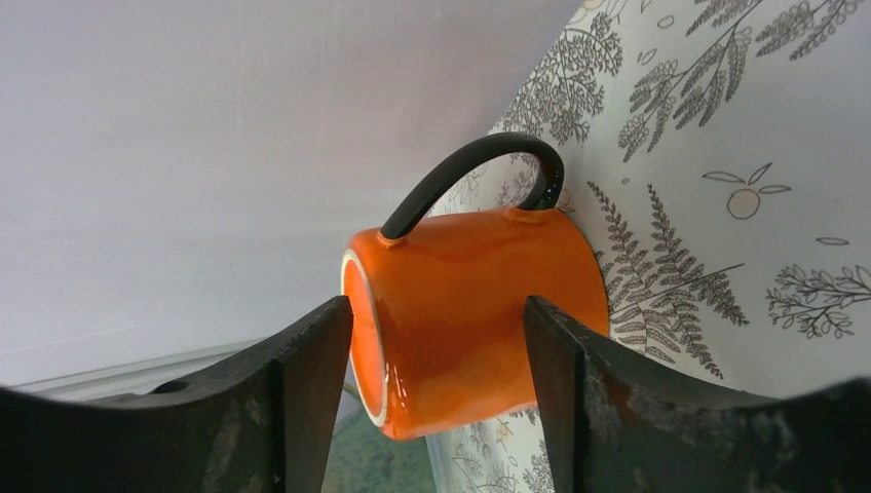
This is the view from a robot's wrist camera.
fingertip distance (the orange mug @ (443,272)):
14 mm
